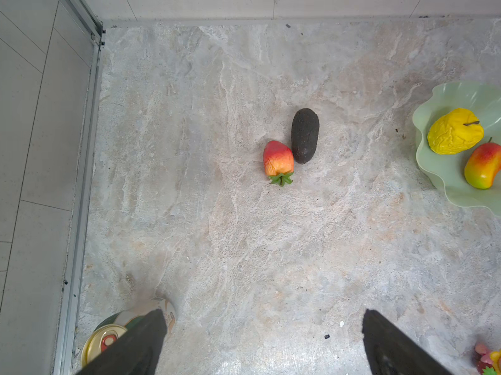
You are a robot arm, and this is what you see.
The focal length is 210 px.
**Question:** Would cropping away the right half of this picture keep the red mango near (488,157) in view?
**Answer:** no

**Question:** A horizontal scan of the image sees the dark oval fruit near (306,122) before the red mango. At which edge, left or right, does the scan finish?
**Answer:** right

